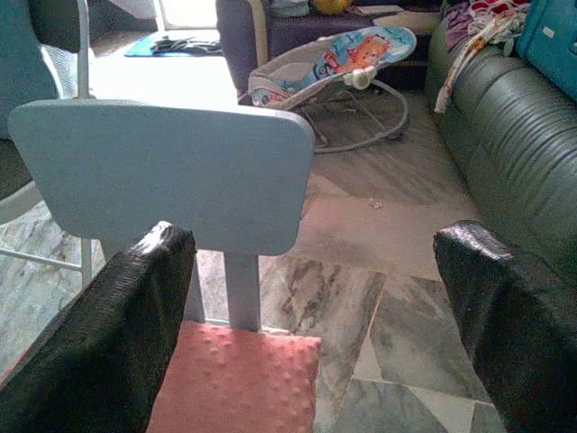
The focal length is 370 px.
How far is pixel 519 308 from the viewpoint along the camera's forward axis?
0.07m

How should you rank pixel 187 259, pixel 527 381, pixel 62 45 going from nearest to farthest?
pixel 527 381, pixel 187 259, pixel 62 45

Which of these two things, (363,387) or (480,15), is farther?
(480,15)

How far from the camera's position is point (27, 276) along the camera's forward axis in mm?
999

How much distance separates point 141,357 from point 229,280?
433 mm

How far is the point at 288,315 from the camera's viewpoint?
0.89m

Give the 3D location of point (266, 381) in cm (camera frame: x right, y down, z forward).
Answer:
(-2.5, 20.0, 43.6)

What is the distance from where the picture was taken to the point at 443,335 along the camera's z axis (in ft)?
2.79

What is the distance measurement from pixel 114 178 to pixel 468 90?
3.261ft

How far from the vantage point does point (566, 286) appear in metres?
0.07

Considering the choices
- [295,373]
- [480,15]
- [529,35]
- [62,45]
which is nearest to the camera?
[295,373]

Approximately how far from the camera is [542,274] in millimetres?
68

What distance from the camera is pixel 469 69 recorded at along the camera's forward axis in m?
1.05

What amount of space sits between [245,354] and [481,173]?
84.2 centimetres

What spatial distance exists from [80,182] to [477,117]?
0.96m

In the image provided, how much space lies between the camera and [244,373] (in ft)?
1.44

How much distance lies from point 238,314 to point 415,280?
0.59 metres

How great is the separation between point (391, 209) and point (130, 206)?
2.826 feet

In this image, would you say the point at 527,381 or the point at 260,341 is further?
the point at 260,341

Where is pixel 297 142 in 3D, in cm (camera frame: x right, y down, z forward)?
(0.9, -7.0, 36.2)

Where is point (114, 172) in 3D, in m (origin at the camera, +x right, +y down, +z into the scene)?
(-0.201, -0.047, 0.422)

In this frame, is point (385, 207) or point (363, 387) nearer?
point (363, 387)

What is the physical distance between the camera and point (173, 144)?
38.9 centimetres
